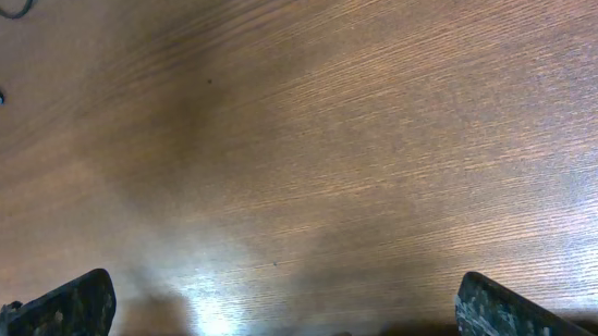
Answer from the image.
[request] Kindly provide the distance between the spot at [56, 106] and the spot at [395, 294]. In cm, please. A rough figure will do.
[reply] 49 cm.
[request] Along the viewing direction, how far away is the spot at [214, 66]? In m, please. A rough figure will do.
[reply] 0.37 m.
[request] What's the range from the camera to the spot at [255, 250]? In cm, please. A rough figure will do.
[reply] 37 cm.
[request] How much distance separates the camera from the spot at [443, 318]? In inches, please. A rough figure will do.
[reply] 12 in.
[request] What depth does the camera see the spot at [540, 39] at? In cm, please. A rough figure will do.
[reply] 26 cm.
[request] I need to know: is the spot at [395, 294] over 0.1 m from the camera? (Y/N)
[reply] Y.
